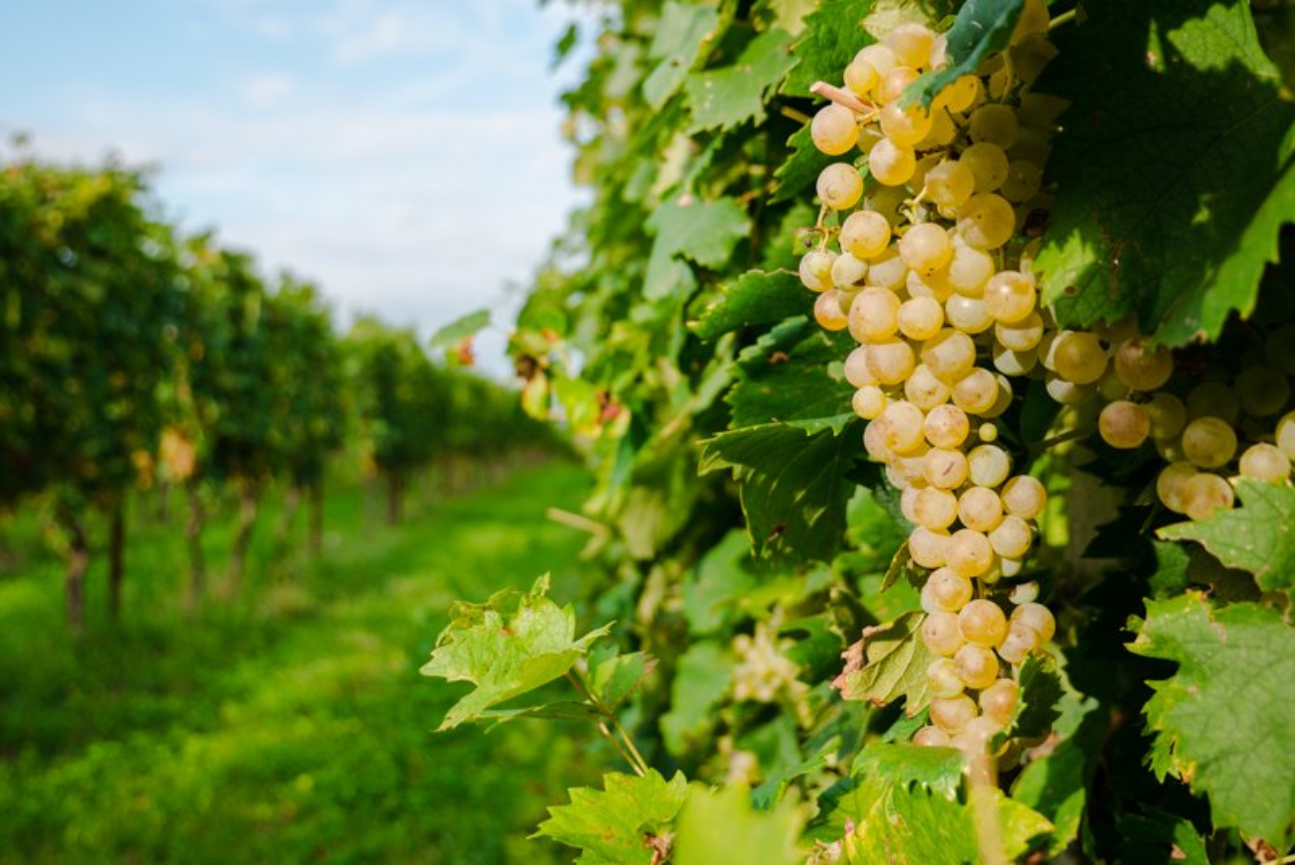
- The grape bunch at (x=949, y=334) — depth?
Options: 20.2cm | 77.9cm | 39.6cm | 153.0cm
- 39.6cm
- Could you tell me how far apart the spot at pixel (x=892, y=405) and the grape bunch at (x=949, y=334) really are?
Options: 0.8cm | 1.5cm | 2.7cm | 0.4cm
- 2.7cm
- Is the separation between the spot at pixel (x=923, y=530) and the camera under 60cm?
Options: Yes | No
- Yes
